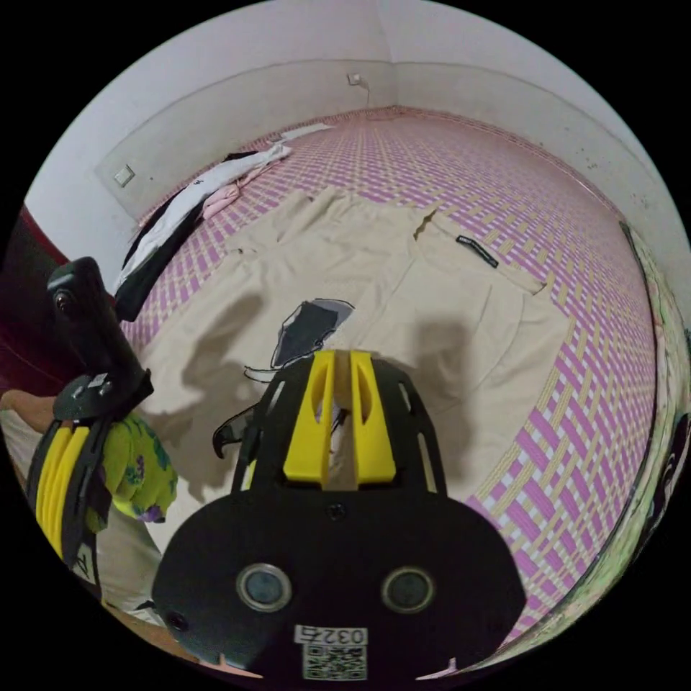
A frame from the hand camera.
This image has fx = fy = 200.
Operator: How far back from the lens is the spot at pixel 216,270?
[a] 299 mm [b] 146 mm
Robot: [a]
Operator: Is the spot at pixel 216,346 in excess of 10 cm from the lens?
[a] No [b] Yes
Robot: [b]
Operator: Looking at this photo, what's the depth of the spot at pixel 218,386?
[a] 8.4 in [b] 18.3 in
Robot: [a]
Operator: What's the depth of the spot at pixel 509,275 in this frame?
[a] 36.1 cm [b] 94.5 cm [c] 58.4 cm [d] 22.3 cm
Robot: [d]
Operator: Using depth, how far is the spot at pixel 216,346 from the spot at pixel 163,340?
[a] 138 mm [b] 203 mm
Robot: [a]
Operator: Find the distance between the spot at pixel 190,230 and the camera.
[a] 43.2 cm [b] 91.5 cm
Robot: [a]
